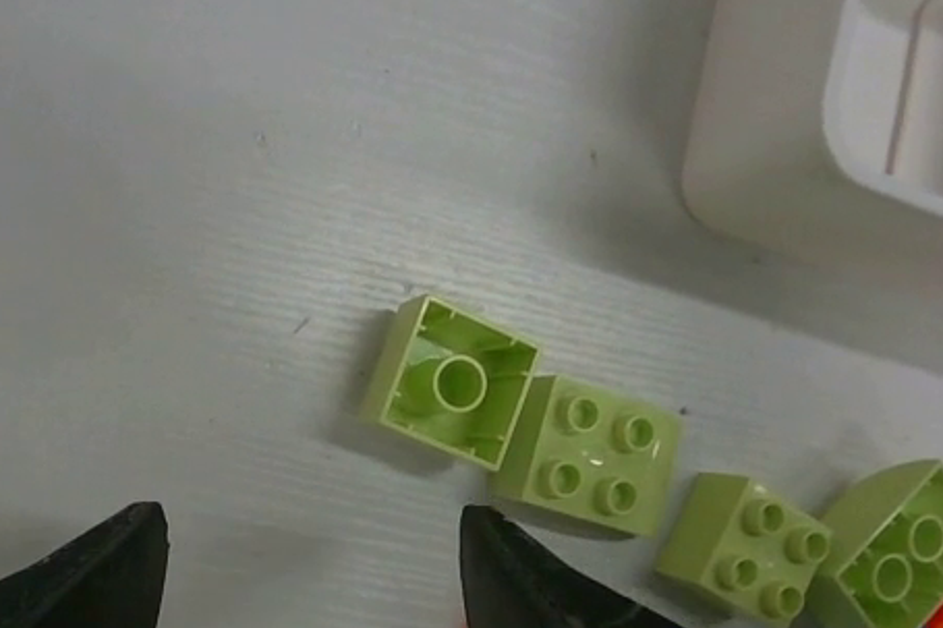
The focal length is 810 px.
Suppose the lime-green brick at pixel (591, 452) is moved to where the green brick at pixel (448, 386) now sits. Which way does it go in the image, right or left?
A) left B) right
A)

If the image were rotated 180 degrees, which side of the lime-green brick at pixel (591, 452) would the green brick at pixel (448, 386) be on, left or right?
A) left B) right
B)

